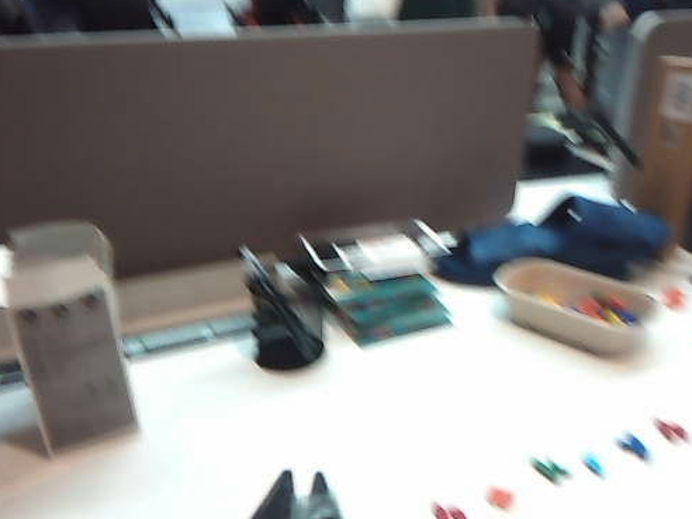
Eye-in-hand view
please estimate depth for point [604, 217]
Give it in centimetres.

85.6 centimetres

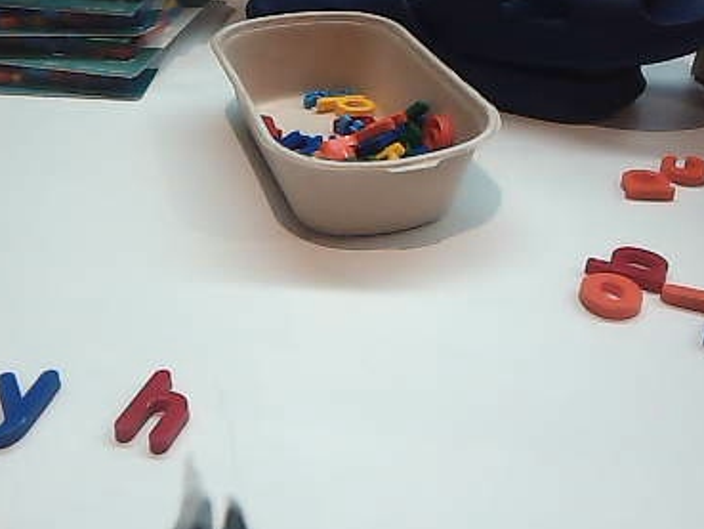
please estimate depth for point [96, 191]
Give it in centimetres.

43.2 centimetres

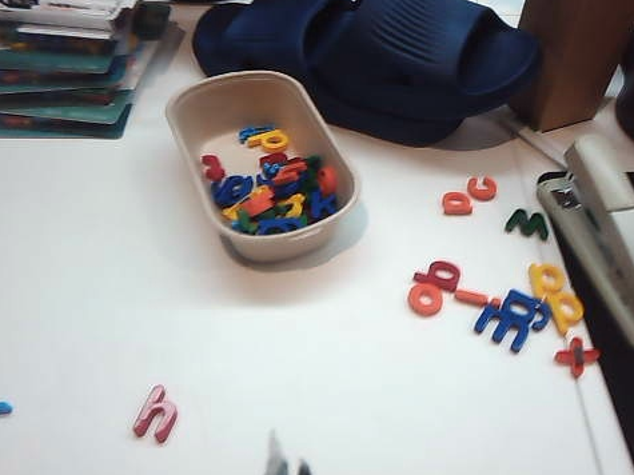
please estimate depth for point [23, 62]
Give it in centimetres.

54.3 centimetres

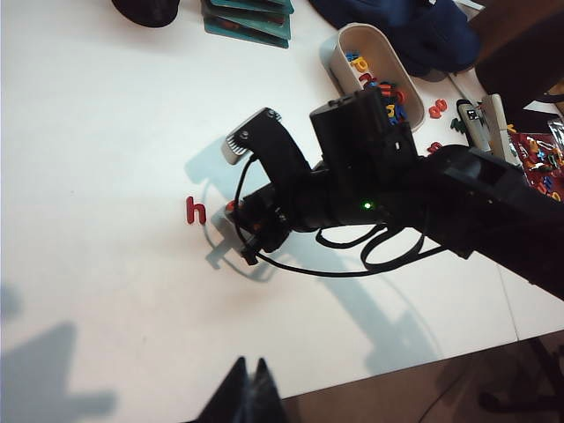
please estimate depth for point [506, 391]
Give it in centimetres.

155.7 centimetres

